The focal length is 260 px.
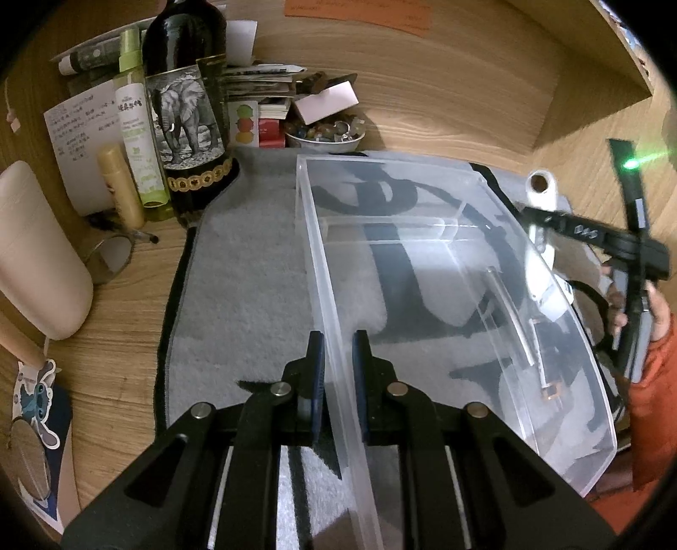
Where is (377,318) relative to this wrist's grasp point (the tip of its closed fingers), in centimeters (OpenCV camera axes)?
(2.9, -0.2, 5.6)

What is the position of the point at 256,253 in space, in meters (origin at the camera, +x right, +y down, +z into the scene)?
(-0.068, -0.017, 0.209)

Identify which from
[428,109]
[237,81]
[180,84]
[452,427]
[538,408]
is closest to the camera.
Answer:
[452,427]

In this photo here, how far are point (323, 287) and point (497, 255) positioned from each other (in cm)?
16.6

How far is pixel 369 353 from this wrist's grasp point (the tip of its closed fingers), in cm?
3.3

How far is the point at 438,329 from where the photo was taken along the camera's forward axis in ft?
0.61

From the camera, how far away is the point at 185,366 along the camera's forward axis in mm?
145

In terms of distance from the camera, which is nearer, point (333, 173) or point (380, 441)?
point (380, 441)

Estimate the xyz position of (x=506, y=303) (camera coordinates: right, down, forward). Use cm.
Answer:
(14.8, 2.6, 19.4)

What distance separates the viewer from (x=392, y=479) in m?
0.12

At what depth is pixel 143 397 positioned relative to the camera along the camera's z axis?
13.0 centimetres

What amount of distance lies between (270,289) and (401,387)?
5.36 inches

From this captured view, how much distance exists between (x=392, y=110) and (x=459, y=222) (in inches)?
9.30

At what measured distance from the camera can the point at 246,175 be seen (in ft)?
0.80

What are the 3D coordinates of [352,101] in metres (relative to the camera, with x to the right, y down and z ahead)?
(0.017, -0.210, 0.268)

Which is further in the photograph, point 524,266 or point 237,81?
point 237,81

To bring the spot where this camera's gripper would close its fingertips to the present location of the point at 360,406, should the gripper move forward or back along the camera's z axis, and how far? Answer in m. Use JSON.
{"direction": "back", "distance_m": 0.056}

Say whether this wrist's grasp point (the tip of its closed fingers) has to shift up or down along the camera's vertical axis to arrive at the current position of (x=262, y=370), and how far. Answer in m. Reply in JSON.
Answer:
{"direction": "down", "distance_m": 0.027}

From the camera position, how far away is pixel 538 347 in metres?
0.17

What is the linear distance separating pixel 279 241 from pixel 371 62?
299 millimetres

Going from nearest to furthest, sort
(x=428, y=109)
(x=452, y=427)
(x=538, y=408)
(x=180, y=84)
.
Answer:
1. (x=452, y=427)
2. (x=180, y=84)
3. (x=538, y=408)
4. (x=428, y=109)

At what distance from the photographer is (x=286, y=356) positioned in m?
0.16

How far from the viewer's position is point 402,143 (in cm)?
39.6

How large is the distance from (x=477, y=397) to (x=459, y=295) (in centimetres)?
8.9

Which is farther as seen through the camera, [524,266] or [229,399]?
[524,266]

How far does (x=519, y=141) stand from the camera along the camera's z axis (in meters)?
0.40
